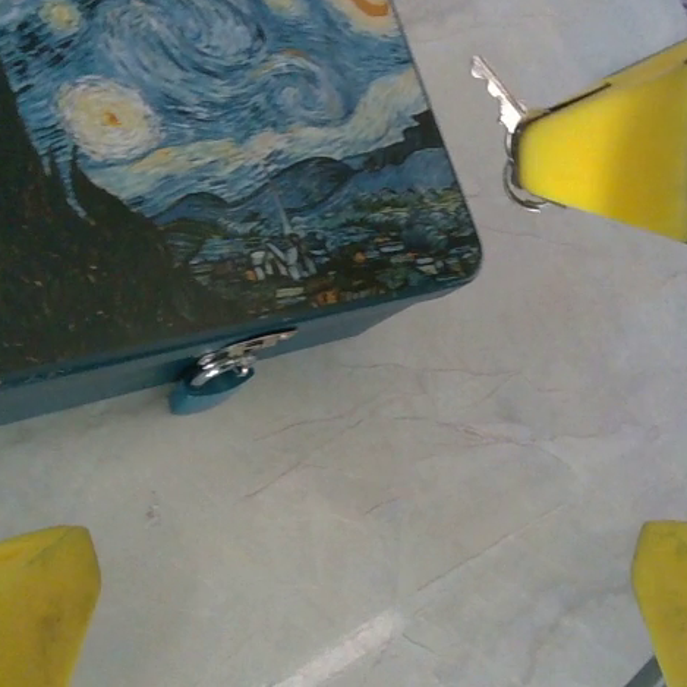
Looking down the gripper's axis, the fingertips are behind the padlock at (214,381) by 9 cm.
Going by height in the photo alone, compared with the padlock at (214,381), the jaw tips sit lower.
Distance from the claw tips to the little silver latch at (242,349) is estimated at 8 cm.
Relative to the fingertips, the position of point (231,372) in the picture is higher.
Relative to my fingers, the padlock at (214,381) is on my left.
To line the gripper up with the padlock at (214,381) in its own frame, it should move 5 cm to the left and 2 cm down.
